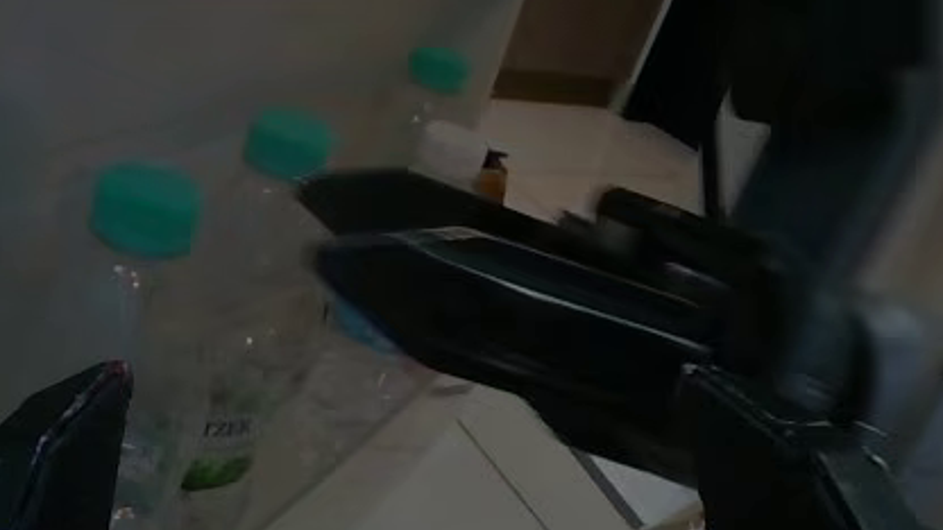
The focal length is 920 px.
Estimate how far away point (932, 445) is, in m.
0.194
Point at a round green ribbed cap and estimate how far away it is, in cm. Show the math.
Pixel: (146, 204)
Opposite edges: (91, 199), (198, 220)
Span in pixels = sqrt((198 - 91)**2 + (220 - 199)**2) = 109 px
Actual span ~ 2.7 cm
Depth = focal length * actual span / span in pixels = 920 * 2.7 / 109 = 22.8 cm
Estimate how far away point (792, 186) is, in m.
0.184
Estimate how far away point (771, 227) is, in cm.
18.7
